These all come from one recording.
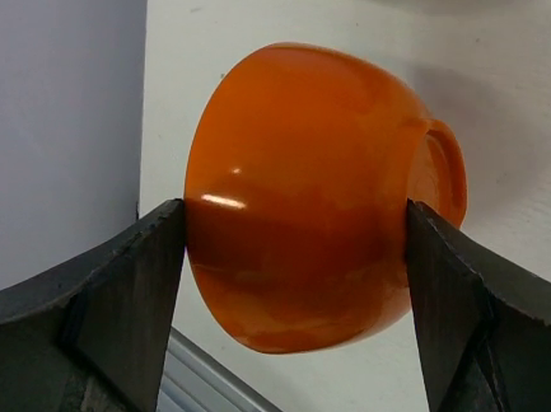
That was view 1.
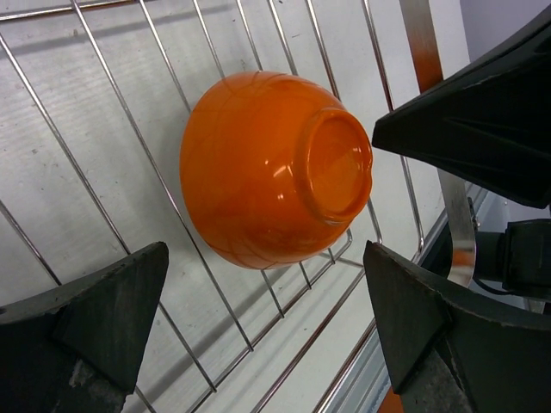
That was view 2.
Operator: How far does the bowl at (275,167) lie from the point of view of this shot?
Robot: 5.8 in
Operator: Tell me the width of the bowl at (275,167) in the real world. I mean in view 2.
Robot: 4.0 in
